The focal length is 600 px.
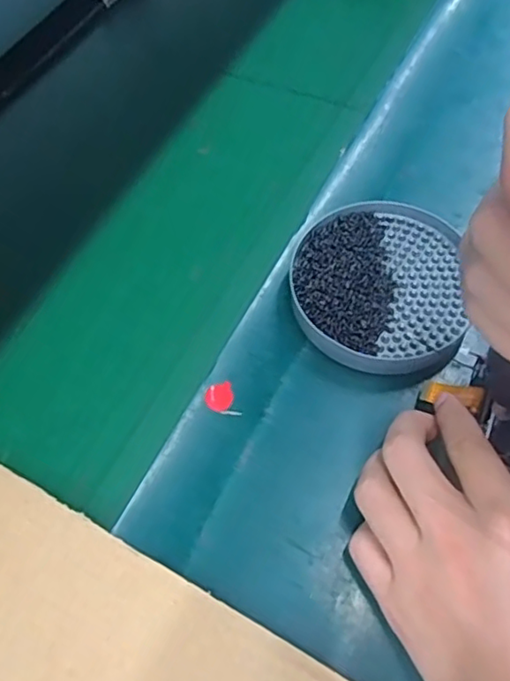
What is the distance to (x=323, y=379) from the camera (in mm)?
356

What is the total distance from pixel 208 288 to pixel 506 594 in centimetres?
25.7

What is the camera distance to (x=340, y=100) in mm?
488

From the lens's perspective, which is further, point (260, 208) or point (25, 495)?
point (260, 208)

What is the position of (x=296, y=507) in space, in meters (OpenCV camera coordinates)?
(0.022, 0.087, 0.322)

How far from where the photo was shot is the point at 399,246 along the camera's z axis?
0.386 meters

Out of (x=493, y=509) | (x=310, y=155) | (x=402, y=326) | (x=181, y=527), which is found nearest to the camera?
(x=493, y=509)

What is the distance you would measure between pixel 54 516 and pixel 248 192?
0.868ft

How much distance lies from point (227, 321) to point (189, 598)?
174 mm

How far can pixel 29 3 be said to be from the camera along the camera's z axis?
2.371 ft

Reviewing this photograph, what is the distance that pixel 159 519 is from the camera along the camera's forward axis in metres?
0.325

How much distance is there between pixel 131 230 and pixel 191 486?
198mm

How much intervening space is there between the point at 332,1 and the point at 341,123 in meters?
0.189

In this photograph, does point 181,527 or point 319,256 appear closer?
point 181,527

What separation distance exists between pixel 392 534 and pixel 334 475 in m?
0.059

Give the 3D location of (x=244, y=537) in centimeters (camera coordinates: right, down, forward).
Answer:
(-0.5, 10.0, 31.6)

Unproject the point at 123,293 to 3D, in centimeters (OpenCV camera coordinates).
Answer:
(-8.9, -3.3, 41.1)

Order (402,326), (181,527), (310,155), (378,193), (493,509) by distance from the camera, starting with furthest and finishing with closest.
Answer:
1. (310,155)
2. (378,193)
3. (402,326)
4. (181,527)
5. (493,509)

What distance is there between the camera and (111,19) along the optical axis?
0.628m

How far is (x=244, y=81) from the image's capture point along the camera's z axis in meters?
0.504

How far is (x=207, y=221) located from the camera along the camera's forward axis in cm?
44.4

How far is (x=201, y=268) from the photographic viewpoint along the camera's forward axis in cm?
42.4

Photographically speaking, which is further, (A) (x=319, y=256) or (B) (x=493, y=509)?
(A) (x=319, y=256)
